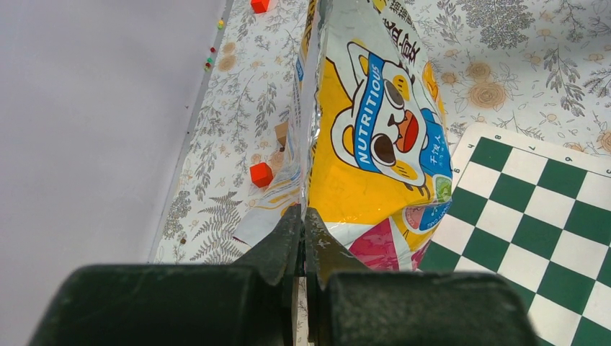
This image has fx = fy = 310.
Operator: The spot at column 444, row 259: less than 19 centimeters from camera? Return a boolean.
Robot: False
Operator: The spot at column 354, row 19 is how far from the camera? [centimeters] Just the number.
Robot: 22.0
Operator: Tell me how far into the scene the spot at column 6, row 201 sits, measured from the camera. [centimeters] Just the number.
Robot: 32.3
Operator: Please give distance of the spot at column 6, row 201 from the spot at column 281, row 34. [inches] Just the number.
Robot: 18.7
